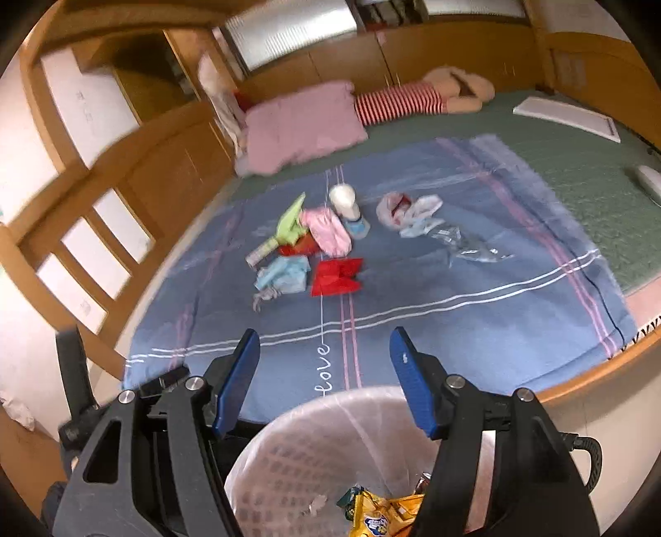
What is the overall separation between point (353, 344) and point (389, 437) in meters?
0.132

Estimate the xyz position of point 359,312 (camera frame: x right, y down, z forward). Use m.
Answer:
(0.044, 0.060, 0.349)

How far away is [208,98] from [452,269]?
1.307m

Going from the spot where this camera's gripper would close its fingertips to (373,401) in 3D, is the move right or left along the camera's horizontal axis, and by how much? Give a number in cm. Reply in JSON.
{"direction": "right", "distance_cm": 3.8}

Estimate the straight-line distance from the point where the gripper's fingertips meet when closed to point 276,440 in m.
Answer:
0.165

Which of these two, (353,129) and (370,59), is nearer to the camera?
(353,129)

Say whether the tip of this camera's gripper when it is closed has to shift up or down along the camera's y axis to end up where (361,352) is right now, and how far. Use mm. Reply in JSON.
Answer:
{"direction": "down", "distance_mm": 68}

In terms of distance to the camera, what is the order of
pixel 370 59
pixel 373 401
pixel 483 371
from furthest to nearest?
pixel 370 59 > pixel 483 371 > pixel 373 401

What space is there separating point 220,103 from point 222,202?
22.97 inches

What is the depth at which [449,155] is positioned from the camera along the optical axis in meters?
0.571

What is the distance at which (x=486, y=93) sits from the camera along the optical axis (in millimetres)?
778

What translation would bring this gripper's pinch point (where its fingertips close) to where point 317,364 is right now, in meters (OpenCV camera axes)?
(-0.015, 0.088, 0.185)

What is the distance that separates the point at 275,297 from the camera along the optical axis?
0.433 meters

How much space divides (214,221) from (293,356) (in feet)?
2.248

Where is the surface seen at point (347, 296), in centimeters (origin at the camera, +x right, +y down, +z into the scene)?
(2.9, 4.2, 37.6)

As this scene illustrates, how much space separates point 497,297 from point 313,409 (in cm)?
25.9

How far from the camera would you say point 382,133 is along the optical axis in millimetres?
866

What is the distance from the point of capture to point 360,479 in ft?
0.893

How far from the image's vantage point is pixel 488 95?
0.781 metres

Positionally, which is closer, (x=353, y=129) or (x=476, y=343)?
(x=476, y=343)

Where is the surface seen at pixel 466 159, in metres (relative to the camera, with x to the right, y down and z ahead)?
(0.348, -0.273, 0.528)

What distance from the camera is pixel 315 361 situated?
0.318m

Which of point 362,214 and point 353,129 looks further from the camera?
point 353,129

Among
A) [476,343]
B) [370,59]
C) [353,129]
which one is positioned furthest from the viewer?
[370,59]

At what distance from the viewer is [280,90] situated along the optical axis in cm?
122.4

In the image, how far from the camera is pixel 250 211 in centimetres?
75.8

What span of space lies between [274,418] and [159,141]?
3.106 ft
